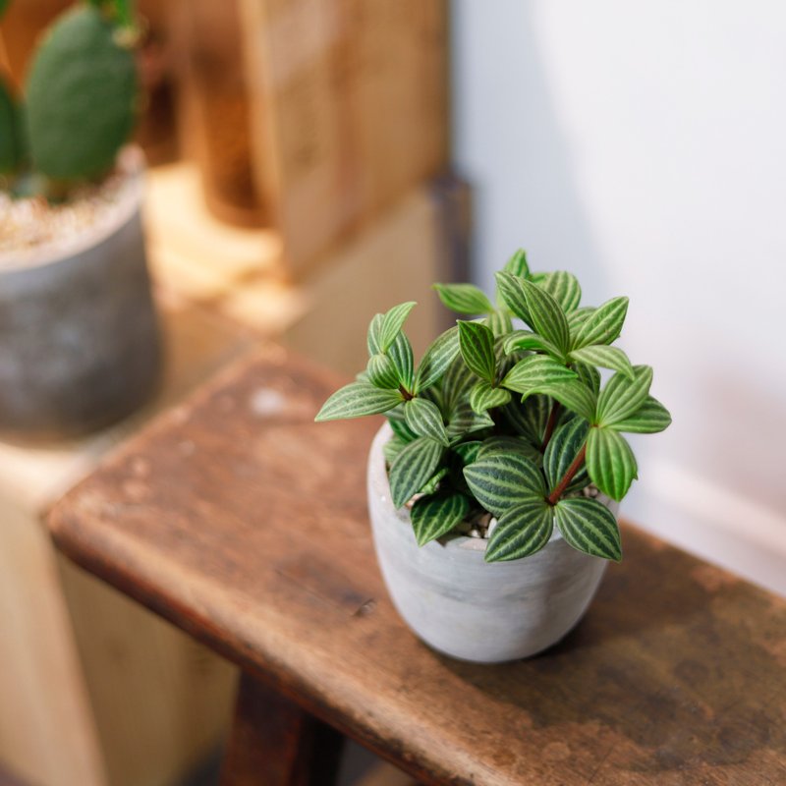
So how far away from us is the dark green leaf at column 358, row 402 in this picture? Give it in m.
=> 0.671 metres
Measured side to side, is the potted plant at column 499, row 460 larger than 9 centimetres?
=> yes
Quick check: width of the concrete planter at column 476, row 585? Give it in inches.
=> 4.1 inches
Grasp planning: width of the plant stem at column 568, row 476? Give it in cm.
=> 0.4 centimetres
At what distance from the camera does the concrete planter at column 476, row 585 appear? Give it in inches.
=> 27.1 inches
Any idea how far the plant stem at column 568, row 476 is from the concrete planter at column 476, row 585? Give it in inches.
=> 2.7 inches
